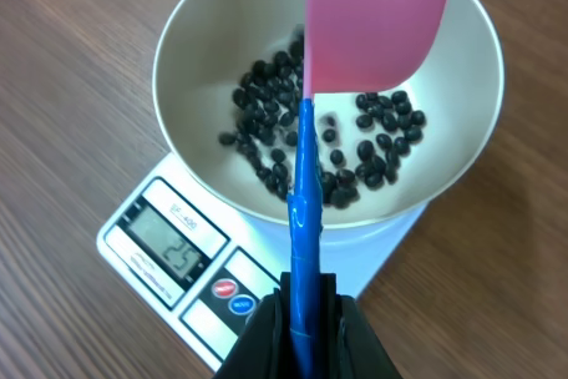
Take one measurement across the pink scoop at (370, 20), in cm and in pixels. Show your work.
Physical size ≈ 3.7 cm
Edges: (307, 20), (440, 20)
Size in the image = 440 − 307 = 133 px
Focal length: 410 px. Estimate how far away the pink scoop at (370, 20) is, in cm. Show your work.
Distance from the camera = focal length × physical size / size in the image = 410 × 3.7 / 133 = 11.4 cm
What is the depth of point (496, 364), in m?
0.236
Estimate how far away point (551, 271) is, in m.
0.252
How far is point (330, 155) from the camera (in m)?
0.240
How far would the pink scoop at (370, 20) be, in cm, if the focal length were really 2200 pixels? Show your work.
Distance from the camera = focal length × physical size / size in the image = 2200 × 3.7 / 133 = 61.2 cm
